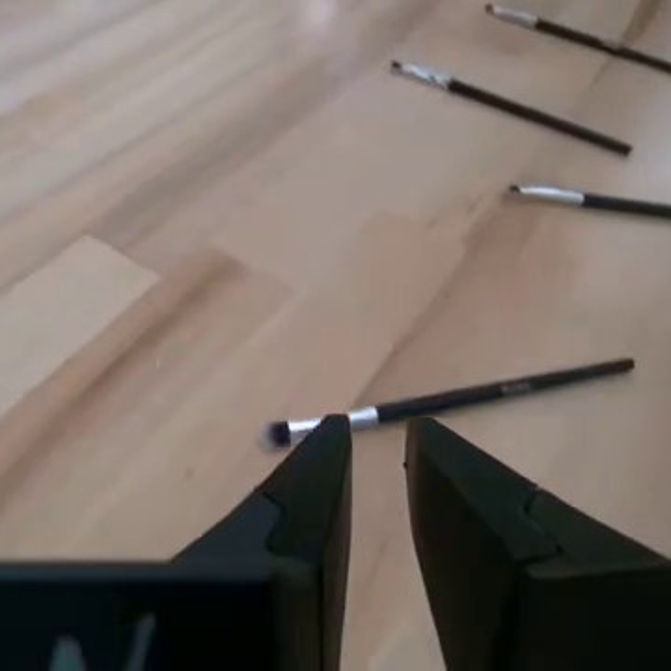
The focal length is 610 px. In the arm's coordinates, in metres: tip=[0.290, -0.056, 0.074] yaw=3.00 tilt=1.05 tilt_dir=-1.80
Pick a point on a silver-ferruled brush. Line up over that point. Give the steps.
Silver-ferruled brush: pixel (450, 399)
Spot straight below the gripper: (323, 590)
Gap right in the image: about 0.044 m
Gap up in the image: about 0.065 m
Image right, in the arm's axes = (cos(yaw), sin(yaw)) = (cos(3.00), sin(3.00)) = (-0.990, 0.141)
Image up, in the arm's axes = (-sin(yaw), cos(yaw)) = (-0.141, -0.990)
Move = gap right * image right + gap up * image up = 0.044 * (-0.990, 0.141) + 0.065 * (-0.141, -0.990) = (-0.053, -0.058) m
New position = tip + move = (0.290, -0.056) + (-0.053, -0.058) = (0.237, -0.114) m
Length of the move = sqrt((-0.053)^2 + (-0.058)^2) = 0.079 m
Lined up before the move (within 0.02 m)? 0.079 >= 0.02, so no
